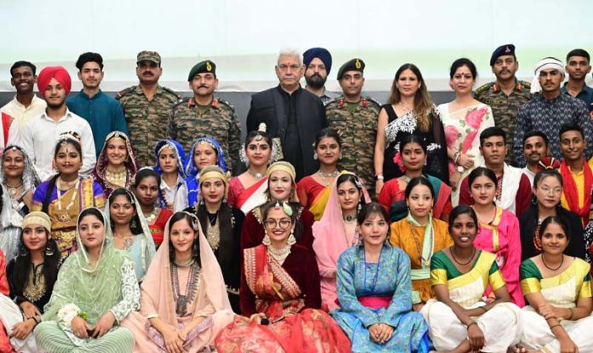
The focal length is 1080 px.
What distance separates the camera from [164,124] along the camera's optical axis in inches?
348

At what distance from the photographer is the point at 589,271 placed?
22.9 feet

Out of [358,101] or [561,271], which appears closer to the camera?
[561,271]

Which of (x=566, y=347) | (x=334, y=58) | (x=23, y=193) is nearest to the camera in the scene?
(x=566, y=347)

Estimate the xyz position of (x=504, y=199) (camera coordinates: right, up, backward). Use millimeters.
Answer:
(1480, -166, -7707)

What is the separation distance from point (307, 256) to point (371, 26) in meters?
4.54

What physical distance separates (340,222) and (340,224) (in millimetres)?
18

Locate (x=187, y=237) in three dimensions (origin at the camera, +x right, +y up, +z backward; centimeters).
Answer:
(-70, -39, -697)

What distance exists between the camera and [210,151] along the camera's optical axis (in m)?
8.06

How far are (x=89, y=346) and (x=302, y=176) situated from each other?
2.55 meters

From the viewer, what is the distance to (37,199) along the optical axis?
7617mm

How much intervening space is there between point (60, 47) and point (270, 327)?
228 inches

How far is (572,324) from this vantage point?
680 cm

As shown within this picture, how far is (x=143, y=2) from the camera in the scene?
1118 centimetres

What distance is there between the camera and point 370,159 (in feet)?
27.7

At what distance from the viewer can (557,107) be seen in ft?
27.2

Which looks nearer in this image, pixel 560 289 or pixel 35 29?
pixel 560 289

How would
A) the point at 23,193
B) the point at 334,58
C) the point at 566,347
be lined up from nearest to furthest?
1. the point at 566,347
2. the point at 23,193
3. the point at 334,58

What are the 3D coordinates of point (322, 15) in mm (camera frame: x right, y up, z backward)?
(264, 1631, -11016)

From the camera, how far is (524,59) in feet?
35.5

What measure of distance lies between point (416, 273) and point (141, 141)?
2.77 metres

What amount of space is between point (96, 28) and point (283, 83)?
137 inches
